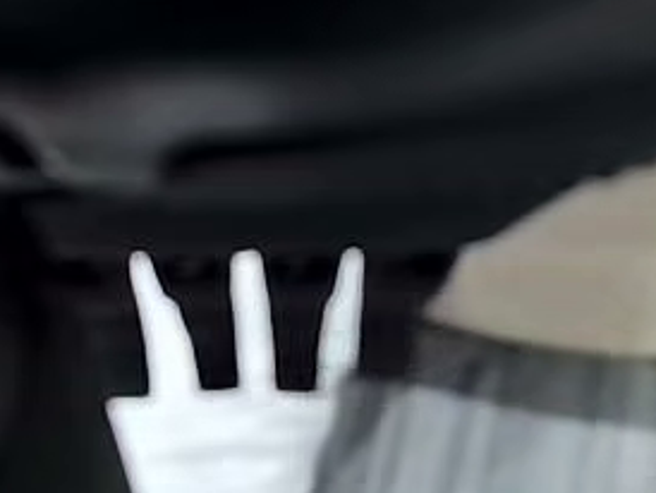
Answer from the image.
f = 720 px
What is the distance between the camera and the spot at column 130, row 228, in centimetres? 6.1 cm.
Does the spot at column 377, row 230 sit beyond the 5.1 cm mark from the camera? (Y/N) Y
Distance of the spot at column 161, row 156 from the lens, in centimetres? The spot at column 161, row 156 sits about 5.5 cm away.
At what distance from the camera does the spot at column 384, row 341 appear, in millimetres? The camera is 143 mm from the spot at column 384, row 341.
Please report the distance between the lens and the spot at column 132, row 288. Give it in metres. Looks like 0.098 m.
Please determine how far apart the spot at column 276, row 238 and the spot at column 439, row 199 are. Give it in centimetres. ~1.5 cm
